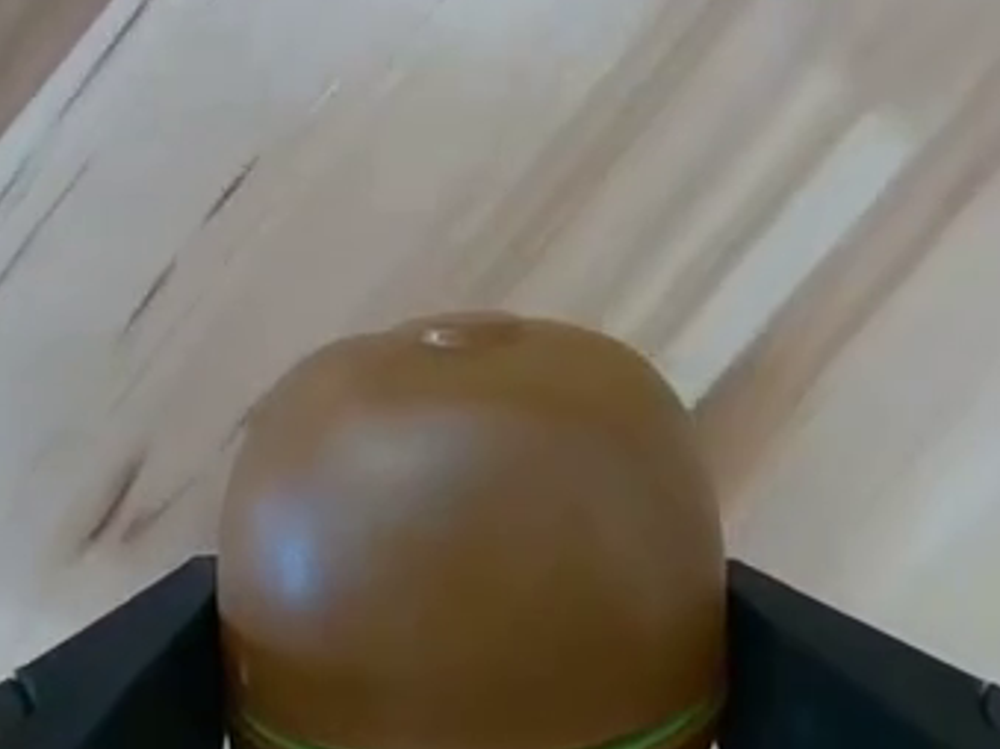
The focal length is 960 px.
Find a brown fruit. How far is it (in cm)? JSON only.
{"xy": [470, 632], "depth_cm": 7.8}
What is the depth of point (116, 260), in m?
0.114
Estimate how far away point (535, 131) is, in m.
0.118
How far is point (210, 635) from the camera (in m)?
0.091
